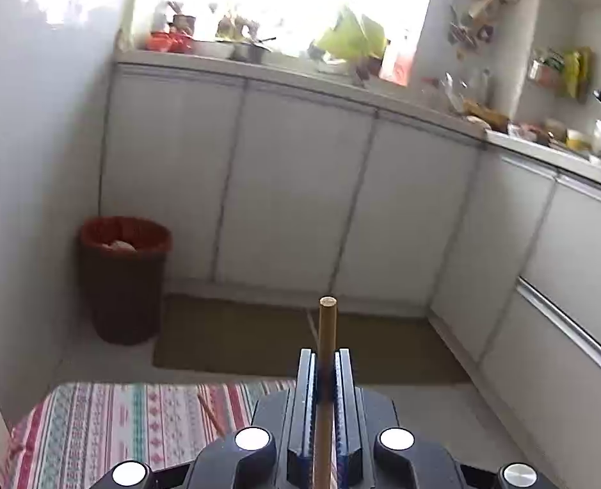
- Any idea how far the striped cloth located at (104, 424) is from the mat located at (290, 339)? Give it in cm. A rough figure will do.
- Best guess: 79 cm.
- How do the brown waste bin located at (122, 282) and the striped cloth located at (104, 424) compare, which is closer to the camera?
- The striped cloth is closer to the camera.
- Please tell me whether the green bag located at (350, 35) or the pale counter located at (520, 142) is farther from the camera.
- The more distant is the green bag.
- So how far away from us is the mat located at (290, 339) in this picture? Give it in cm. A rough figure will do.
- 122 cm, roughly.
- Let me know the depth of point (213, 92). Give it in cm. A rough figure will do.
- Estimated at 105 cm.
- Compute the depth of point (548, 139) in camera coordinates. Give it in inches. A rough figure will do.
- About 50 in from the camera.
